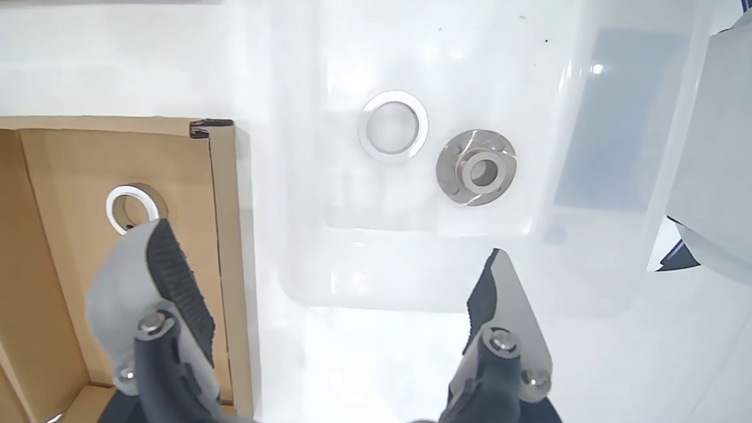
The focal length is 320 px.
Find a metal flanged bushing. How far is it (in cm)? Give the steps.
Pixel: (476, 166)
Edge pixels: (436, 167), (515, 167)
Size in the image = 515 - 436 = 79 px
Physical size ≈ 5.6 cm
Depth = focal length * physical size / size in the image = 320 * 5.6 / 79 = 22.7 cm
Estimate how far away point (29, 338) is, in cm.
30.7
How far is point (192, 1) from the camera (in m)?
0.22
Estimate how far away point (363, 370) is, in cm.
32.2
